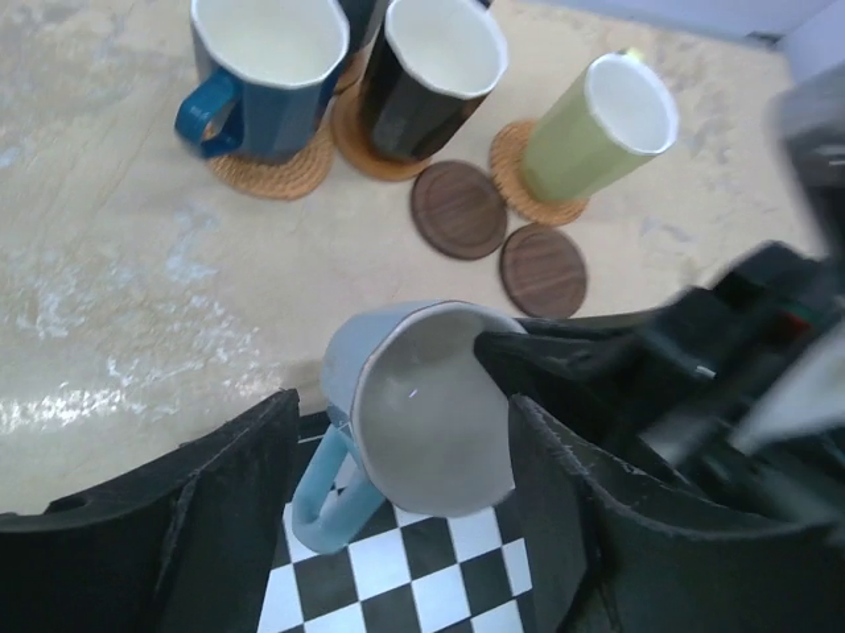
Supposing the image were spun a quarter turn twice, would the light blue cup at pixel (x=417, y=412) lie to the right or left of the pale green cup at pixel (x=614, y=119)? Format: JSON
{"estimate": "right"}
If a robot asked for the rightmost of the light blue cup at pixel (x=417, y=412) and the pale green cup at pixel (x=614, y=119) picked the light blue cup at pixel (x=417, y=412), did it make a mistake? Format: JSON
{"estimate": "yes"}
